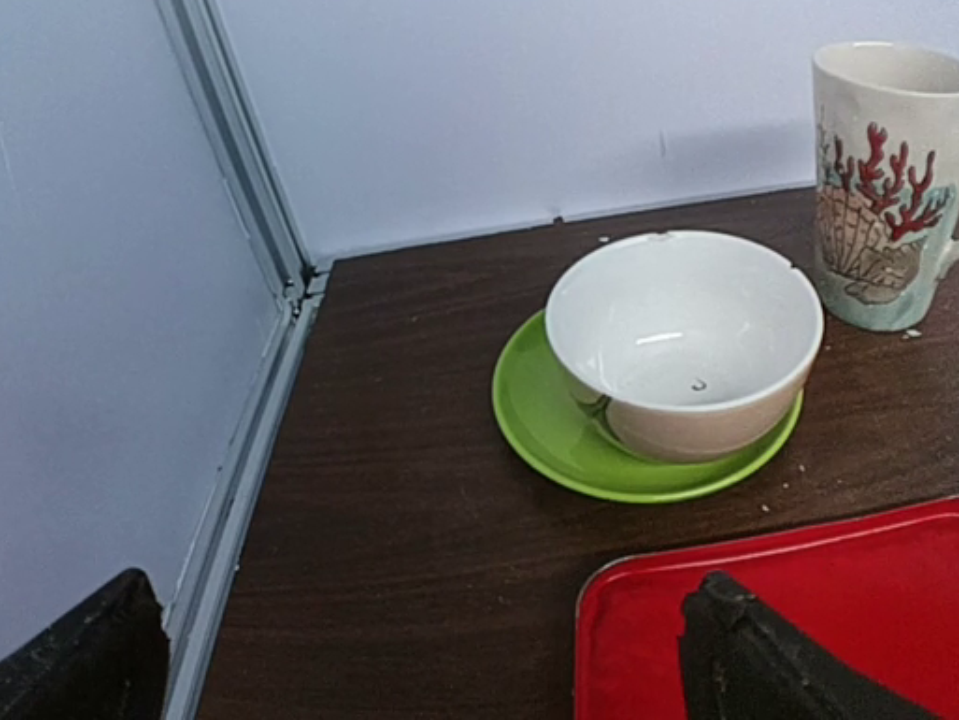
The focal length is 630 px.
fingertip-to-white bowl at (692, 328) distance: 0.236 metres.
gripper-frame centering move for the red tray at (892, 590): Right: 0.179 metres, down: 0.088 metres.
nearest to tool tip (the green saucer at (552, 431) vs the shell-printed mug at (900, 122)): The green saucer.
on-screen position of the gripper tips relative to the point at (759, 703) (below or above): Above.
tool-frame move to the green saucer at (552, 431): Right: 0.060 metres, down: 0.088 metres, forward: 0.166 metres.
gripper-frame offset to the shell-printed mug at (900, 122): Right: 0.209 metres, up: 0.066 metres, forward: 0.162 metres.
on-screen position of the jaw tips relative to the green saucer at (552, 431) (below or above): Below.
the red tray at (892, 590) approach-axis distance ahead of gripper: 0.049 metres.
